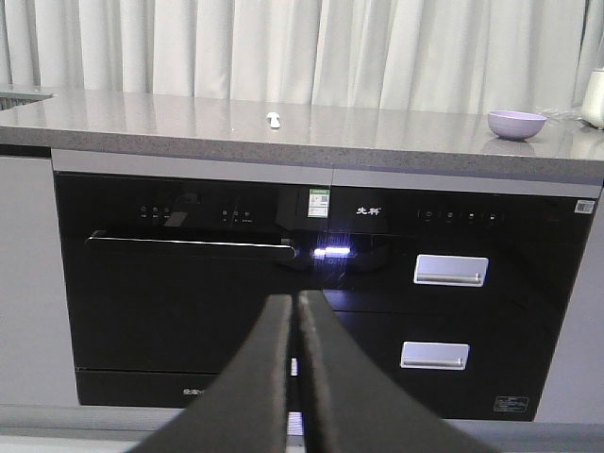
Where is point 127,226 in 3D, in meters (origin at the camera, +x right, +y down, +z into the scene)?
(-0.354, 0.040, 1.029)

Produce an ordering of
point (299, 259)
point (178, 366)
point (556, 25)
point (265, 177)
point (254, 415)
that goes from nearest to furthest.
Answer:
point (254, 415)
point (265, 177)
point (299, 259)
point (178, 366)
point (556, 25)

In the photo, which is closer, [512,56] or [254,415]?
[254,415]

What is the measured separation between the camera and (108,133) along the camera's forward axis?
3.128 ft

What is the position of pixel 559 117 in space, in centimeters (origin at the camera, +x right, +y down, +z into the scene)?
(87.8, -29.6, 155.3)

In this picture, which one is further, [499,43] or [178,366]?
[499,43]

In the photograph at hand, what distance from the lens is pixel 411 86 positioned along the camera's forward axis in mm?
1548

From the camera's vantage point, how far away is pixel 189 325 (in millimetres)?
1117

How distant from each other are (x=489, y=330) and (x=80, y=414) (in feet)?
3.413

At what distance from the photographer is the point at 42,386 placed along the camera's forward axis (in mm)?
1172

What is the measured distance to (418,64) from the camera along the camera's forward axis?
5.039 ft

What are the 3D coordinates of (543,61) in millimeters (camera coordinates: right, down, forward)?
(824, -478, 1549)

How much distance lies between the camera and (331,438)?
0.065m

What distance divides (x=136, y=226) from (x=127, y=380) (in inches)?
16.43

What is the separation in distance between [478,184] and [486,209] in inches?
2.52

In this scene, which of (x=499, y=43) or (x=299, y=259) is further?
(x=499, y=43)

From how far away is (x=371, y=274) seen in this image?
3.555 feet

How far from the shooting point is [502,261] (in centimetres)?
107.7

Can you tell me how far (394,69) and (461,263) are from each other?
2.380ft

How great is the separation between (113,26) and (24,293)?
905mm

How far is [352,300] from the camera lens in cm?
110.6

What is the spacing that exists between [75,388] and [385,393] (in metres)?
1.296

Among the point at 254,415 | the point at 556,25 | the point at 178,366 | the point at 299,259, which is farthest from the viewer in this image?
the point at 556,25
